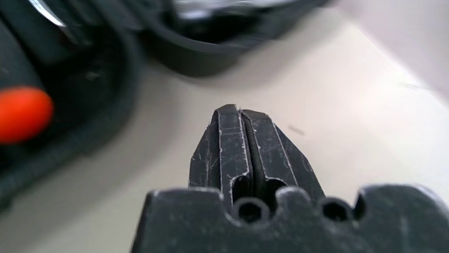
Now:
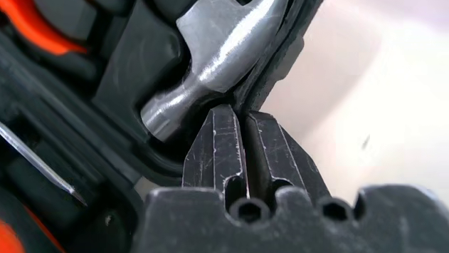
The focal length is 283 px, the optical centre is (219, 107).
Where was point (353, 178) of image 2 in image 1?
hidden
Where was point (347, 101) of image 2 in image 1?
[284, 80]
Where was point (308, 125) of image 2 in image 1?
[235, 92]
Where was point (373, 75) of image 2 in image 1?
[317, 63]
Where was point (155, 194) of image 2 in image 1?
on the gripper
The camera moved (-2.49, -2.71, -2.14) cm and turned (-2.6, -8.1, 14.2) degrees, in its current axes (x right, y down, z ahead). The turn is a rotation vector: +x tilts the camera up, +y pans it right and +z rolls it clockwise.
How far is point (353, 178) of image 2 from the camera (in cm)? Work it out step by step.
Match in image 1: hidden, so can't triangulate
Depth by eye ~ 14.1 cm
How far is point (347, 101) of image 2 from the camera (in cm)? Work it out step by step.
Match in image 1: (284, 80)
Lens distortion: small
Without the rotation = (284, 80) rotated by (2.6, 8.1, -14.2) degrees = (317, 45)
Disparity in y = 45 - 101 = -56 px
Pixels from centre = 45 - 107 = -62 px
Depth = (focal length * move down - pixels from centre * move ahead) / disparity = (283 * (-2.71) - (-62) * (-2.14)) / (-56) = (-766.93 - 132.68) / (-56) = -899.61 / (-56) = 16.1 cm
